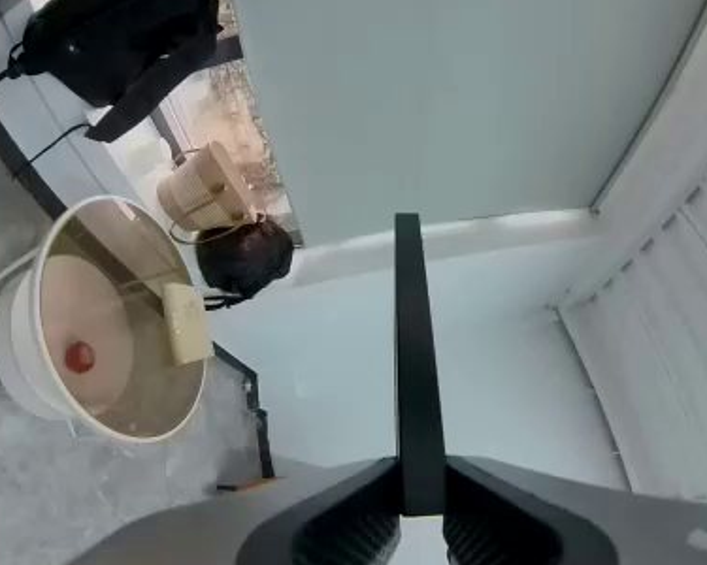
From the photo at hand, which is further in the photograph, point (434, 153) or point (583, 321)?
point (583, 321)

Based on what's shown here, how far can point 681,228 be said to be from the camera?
100.1cm

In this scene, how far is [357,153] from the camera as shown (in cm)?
105.0

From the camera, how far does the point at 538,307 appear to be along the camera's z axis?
211.7cm

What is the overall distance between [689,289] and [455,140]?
167.7 cm

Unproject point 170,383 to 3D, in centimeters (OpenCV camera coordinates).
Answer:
(-53.8, 26.8, 75.9)

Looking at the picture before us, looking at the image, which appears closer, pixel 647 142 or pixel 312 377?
pixel 647 142

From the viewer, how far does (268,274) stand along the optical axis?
3.568 feet

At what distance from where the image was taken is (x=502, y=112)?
926 mm

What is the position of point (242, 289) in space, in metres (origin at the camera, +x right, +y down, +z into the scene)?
(-0.435, 0.020, 1.130)

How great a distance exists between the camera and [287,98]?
0.85m

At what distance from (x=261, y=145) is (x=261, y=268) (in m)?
0.61

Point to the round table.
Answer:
(14, 364)

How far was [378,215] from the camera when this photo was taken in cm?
132.7

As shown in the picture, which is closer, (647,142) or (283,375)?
(647,142)

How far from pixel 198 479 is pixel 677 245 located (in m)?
2.99

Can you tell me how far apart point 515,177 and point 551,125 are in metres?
0.30

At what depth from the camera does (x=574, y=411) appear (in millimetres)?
1680
